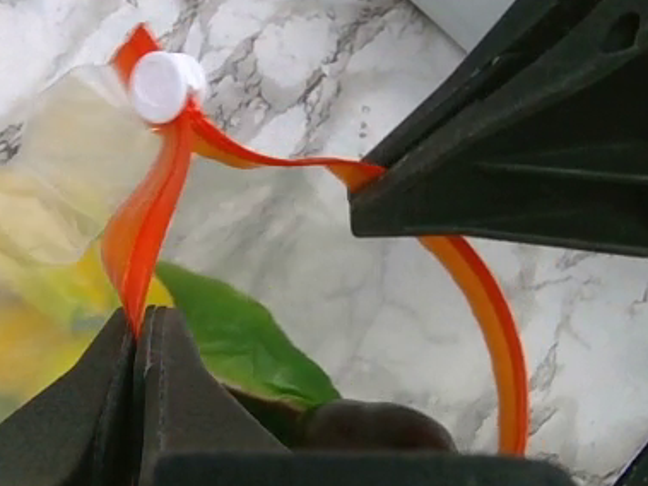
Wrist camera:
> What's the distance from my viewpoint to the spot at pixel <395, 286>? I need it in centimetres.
Looking through the camera, the spot at pixel <395, 286> is about 46.9 centimetres away.
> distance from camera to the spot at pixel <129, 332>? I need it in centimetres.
The range from the camera to the spot at pixel <129, 332> is 12.3 centimetres.
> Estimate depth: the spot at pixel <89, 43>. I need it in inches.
Seen from the camera, the spot at pixel <89, 43> lies at a depth of 17.0 inches.
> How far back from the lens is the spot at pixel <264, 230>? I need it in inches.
Measured from the camera, the spot at pixel <264, 230> is 17.5 inches away.
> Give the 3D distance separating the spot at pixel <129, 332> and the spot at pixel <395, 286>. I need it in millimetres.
The distance separating the spot at pixel <129, 332> and the spot at pixel <395, 286> is roughly 354 millimetres.
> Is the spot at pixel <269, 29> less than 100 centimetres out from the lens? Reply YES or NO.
YES
